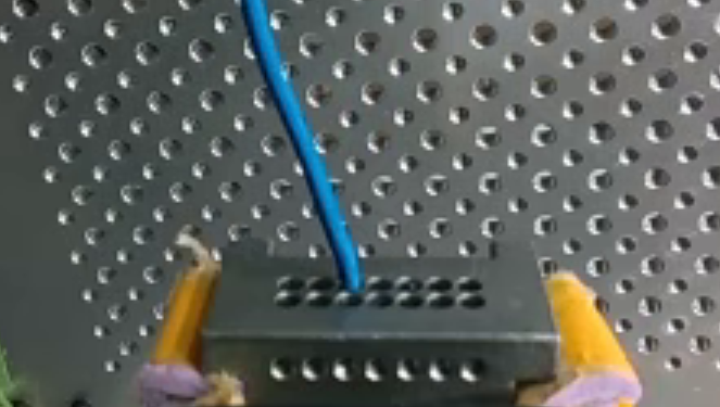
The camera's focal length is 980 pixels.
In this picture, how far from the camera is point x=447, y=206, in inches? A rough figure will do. Approx. 15 inches.
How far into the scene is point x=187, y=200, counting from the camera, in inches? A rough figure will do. Approx. 15 inches.
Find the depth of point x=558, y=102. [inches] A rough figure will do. Approx. 14 inches.
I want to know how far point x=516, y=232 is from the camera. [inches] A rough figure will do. Approx. 15 inches.
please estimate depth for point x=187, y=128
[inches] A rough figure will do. Approx. 15 inches.
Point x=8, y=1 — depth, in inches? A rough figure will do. Approx. 14 inches.
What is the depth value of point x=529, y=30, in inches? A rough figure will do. Approx. 13 inches.
